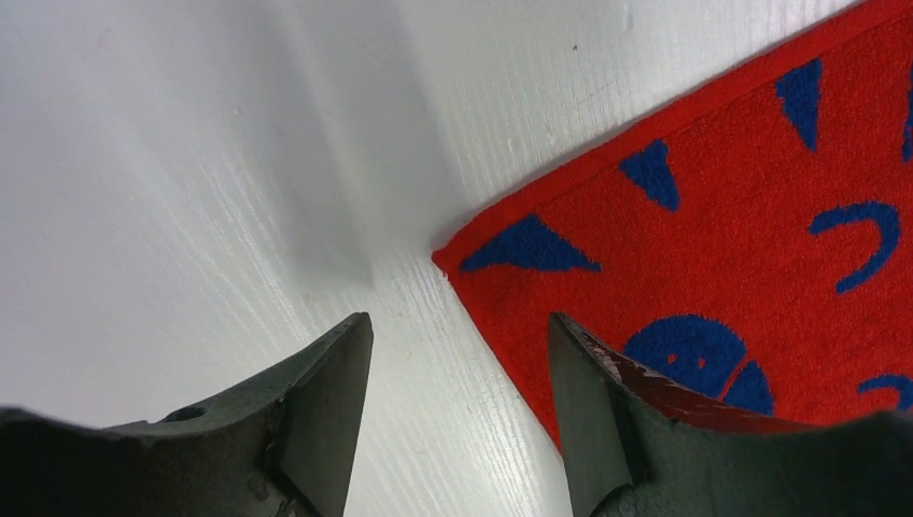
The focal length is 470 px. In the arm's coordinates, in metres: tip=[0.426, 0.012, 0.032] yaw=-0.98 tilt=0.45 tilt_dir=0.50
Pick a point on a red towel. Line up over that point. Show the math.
Red towel: pixel (712, 239)
Where the gripper would land: (455, 289)
Error right in the image ≈ 0.093 m
Error up in the image ≈ 0.016 m
Image right, in the arm's axes = (cos(yaw), sin(yaw)) = (cos(-0.98), sin(-0.98)) = (0.557, -0.830)
Image up, in the arm's axes = (-sin(yaw), cos(yaw)) = (0.830, 0.557)
Move = error right * image right + error up * image up = 0.093 * (0.557, -0.830) + 0.016 * (0.830, 0.557) = (0.065, -0.068) m
Goal = tip + move = (0.426, 0.012) + (0.065, -0.068) = (0.491, -0.056) m
Distance to move = sqrt(0.065^2 + (-0.068)^2) = 0.094 m
Lined up before moving (within 0.02 m)? 0.094 >= 0.02, so no
